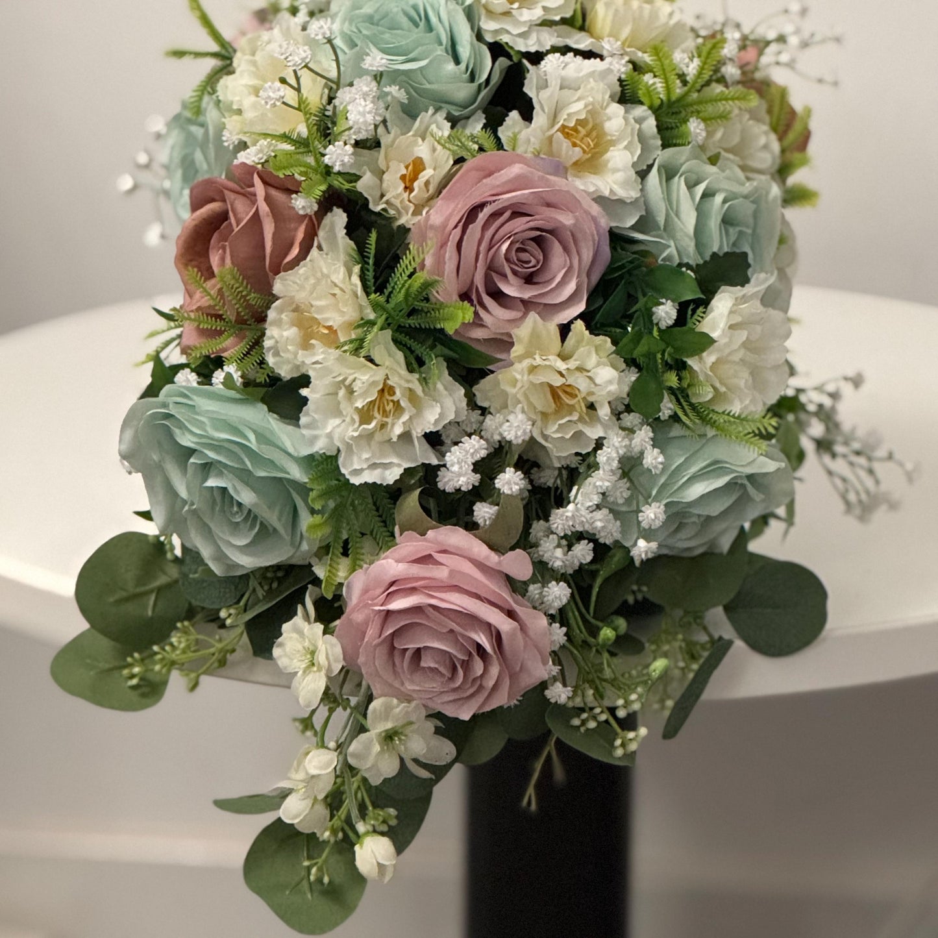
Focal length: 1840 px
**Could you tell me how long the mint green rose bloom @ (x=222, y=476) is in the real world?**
0.09 meters

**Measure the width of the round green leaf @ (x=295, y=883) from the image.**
0.05 meters

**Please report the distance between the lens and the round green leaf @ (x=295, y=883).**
0.74 meters

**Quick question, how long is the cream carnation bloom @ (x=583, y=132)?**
0.07 meters

